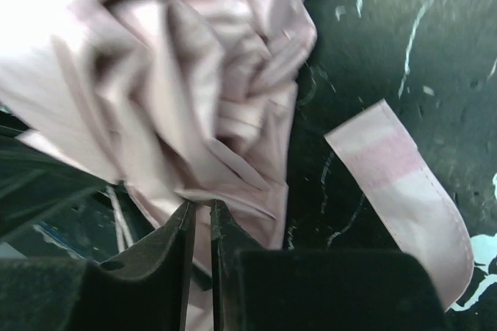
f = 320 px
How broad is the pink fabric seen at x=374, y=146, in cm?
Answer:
about 2.9 cm
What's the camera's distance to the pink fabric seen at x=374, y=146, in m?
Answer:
about 0.145 m
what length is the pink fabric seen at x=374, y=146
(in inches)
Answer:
about 3.5 in
